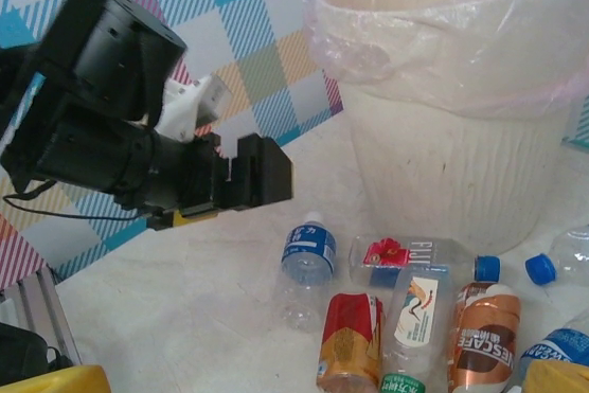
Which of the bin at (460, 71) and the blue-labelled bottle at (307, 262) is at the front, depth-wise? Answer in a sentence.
Comparing how far the bin at (460, 71) and the blue-labelled bottle at (307, 262) are from the camera, the nearer is the bin.
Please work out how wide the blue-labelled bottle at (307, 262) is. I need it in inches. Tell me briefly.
The blue-labelled bottle at (307, 262) is roughly 2.5 in across.
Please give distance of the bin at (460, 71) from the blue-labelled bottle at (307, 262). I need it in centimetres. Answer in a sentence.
Measured point to point, the bin at (460, 71) and the blue-labelled bottle at (307, 262) are 26.2 cm apart.
